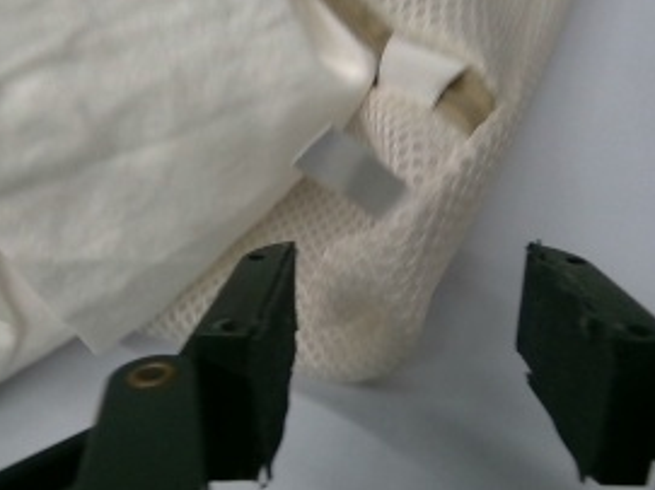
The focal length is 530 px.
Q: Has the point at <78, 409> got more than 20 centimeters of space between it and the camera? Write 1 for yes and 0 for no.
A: 0
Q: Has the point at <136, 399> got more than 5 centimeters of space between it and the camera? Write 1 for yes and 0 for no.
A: 1
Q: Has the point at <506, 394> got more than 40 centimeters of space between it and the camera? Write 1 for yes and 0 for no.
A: 0
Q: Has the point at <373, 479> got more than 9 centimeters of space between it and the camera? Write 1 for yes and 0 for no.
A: 1
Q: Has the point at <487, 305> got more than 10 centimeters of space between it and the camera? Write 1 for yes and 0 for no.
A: 1
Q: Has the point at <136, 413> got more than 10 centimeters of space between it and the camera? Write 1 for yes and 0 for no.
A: 0
